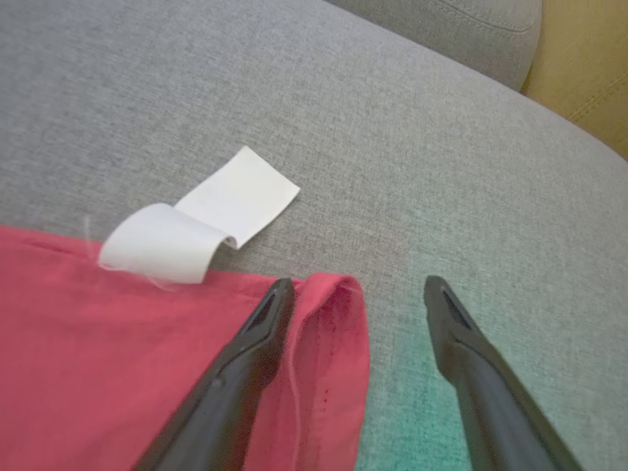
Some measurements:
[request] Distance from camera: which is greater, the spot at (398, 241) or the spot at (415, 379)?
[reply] The spot at (398, 241).
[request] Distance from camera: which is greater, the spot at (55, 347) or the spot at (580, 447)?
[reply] The spot at (580, 447).
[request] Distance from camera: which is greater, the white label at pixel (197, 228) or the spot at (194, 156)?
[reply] The spot at (194, 156).
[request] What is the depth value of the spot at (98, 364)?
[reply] 8.4cm.
